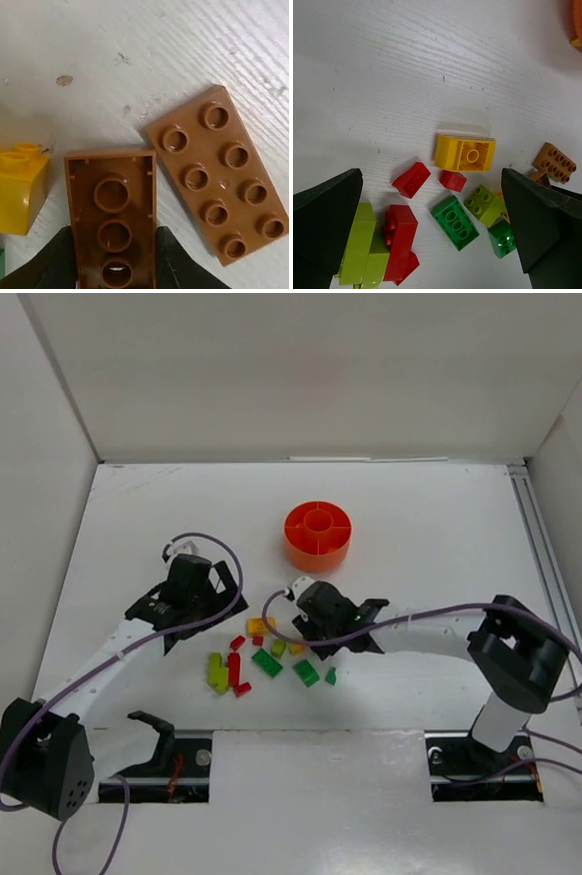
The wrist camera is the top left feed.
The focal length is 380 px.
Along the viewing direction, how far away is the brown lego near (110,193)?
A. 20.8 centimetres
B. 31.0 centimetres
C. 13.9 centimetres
C.
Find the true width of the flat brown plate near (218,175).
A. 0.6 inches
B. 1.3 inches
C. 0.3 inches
B.
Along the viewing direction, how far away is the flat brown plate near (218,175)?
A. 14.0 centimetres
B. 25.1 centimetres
A.
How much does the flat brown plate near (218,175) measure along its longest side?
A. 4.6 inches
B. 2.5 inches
B.
